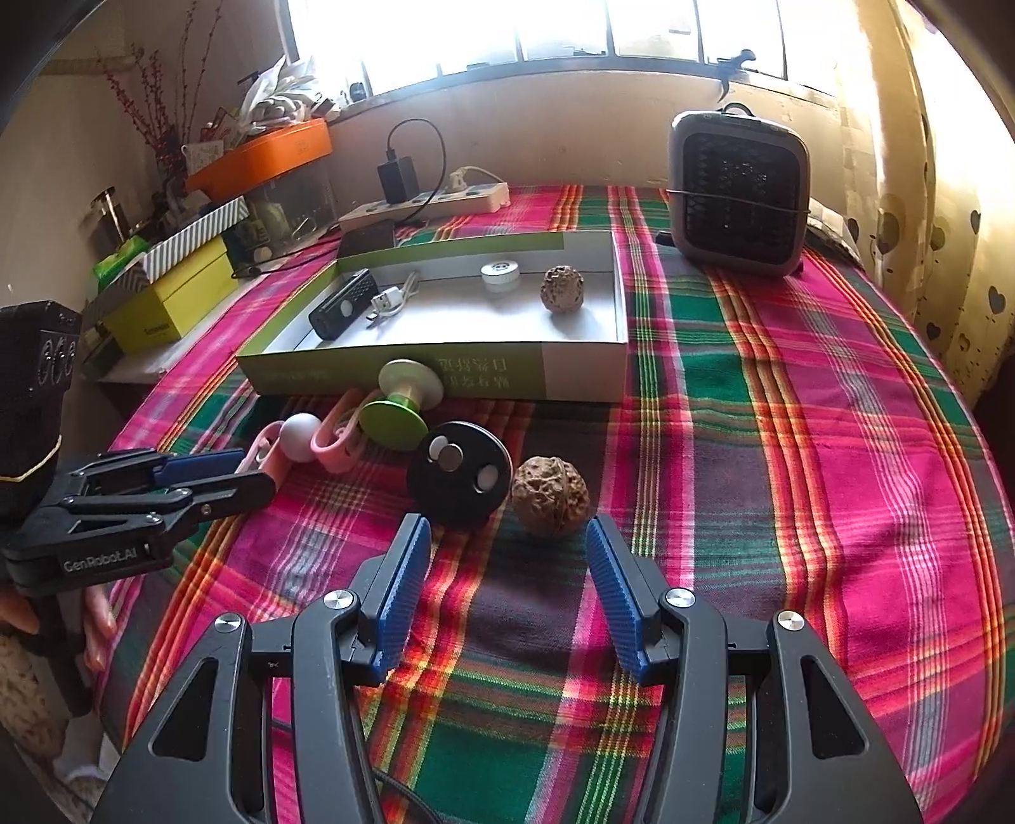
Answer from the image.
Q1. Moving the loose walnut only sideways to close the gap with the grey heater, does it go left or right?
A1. right

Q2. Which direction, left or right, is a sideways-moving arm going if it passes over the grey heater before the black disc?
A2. left

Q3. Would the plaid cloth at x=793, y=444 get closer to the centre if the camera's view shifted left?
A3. no

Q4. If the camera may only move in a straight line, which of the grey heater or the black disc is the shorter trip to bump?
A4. the black disc

